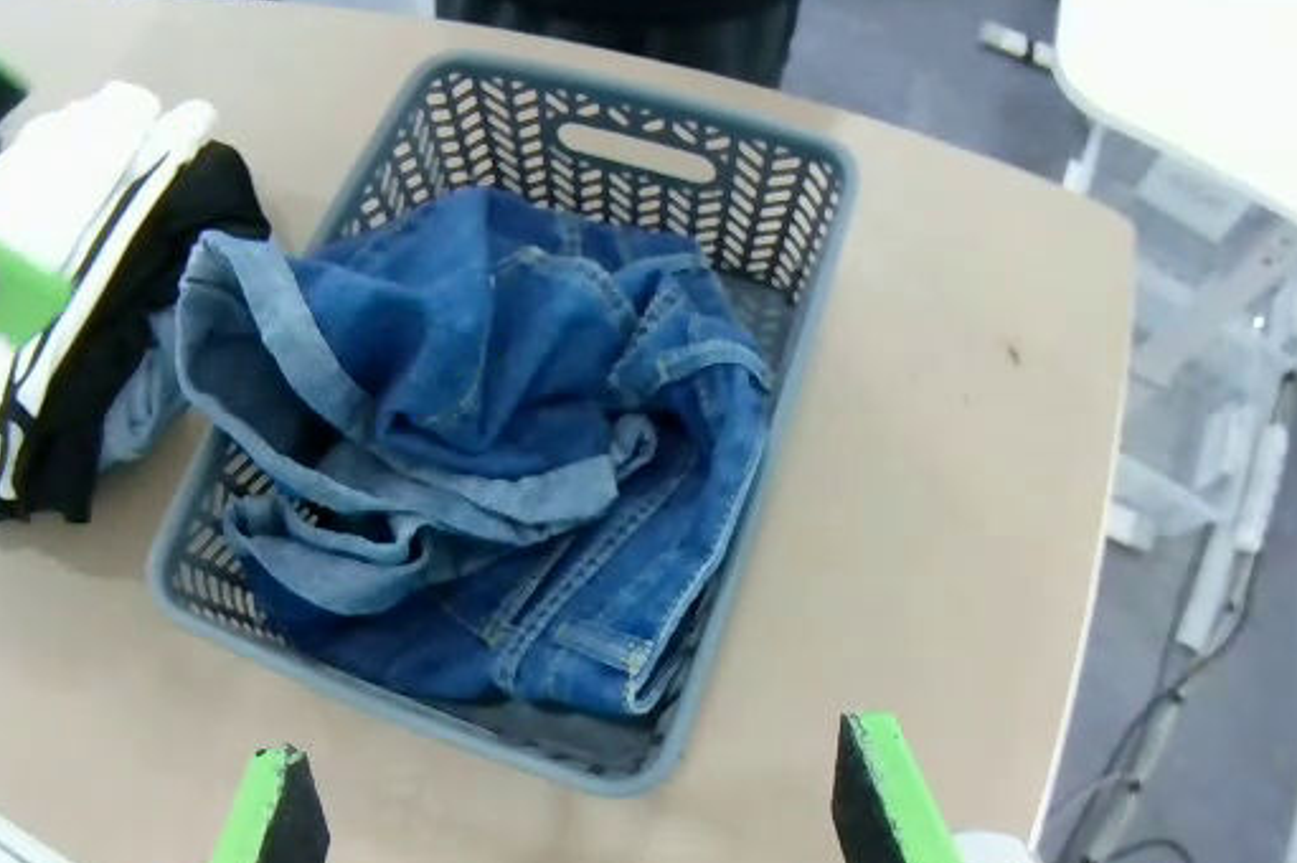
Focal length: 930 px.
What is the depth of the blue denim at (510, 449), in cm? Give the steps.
True size ≈ 20.6 cm
Edges: (217, 424), (756, 470)
Size in pixels = sqrt((756 - 217)^2 + (470 - 424)^2) = 541 px
Depth = focal length * true size / size in pixels = 930 * 20.6 / 541 = 35.4 cm
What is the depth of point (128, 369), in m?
0.44
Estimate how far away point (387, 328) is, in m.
0.32
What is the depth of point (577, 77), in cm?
40.9
